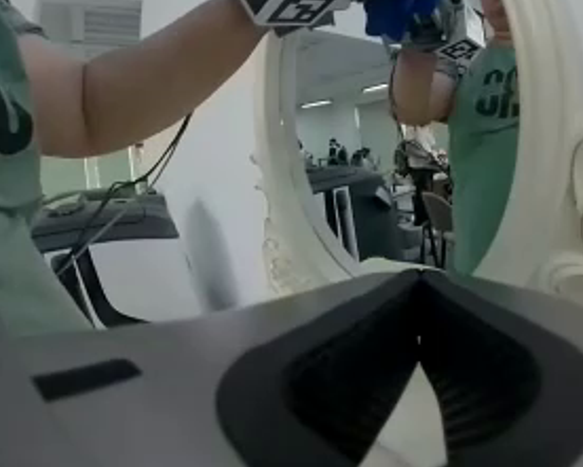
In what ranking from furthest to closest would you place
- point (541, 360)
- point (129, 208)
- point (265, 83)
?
point (129, 208), point (265, 83), point (541, 360)

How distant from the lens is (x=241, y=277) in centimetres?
102.8

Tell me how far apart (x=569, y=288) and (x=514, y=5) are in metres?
0.26

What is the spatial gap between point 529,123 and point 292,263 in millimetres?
492

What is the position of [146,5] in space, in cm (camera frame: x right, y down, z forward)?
(-107.6, -135.1, 182.2)

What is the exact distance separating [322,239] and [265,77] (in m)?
0.31

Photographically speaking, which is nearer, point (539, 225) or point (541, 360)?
point (541, 360)

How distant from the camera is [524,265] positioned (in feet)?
0.82

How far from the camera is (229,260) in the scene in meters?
1.08

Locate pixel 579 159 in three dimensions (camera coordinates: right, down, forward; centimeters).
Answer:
(21.7, -4.1, 17.6)

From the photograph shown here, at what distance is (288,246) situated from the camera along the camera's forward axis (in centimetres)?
63.3

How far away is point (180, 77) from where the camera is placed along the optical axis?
315mm

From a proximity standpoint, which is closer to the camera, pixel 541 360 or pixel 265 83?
pixel 541 360

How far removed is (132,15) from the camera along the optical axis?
2.37 meters

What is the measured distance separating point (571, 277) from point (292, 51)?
0.56m

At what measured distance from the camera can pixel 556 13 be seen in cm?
14.4

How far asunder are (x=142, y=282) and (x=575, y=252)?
37.14 inches

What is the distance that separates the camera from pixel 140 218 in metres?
0.94

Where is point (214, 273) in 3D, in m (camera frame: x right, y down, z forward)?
(-0.273, 0.145, 1.251)

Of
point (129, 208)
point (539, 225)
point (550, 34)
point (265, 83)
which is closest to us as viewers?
point (550, 34)

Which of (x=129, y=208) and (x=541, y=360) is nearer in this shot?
(x=541, y=360)

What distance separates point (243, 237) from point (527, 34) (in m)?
0.83

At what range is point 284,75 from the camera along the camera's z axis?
561 mm
